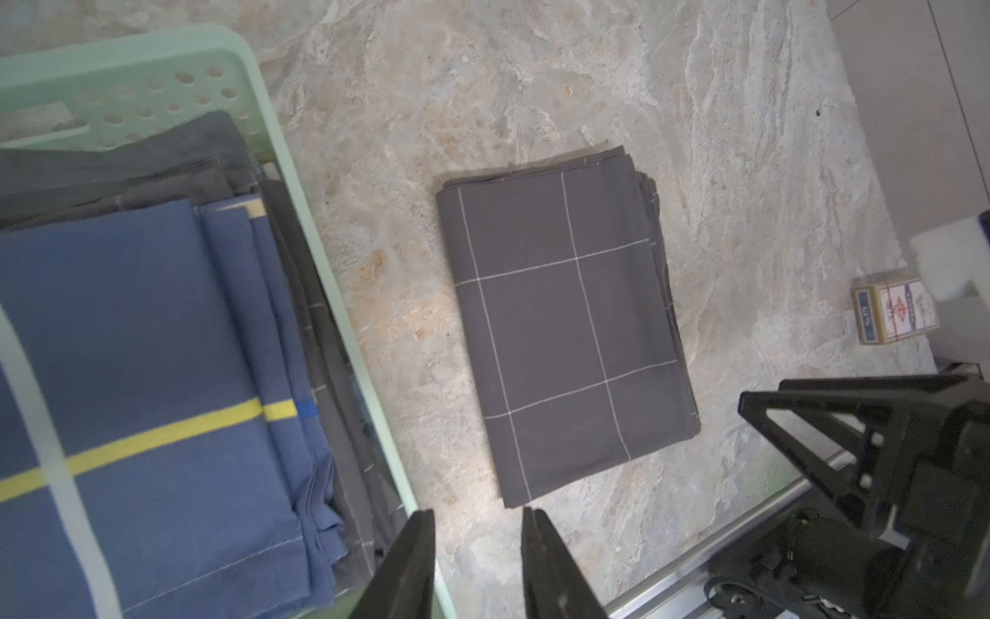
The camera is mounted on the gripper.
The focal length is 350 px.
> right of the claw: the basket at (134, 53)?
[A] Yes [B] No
B
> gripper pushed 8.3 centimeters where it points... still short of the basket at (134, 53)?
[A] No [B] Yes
B
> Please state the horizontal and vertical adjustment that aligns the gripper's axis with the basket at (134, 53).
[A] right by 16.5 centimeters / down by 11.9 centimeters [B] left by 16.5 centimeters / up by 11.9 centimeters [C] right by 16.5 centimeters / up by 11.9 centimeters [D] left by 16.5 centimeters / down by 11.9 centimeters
B
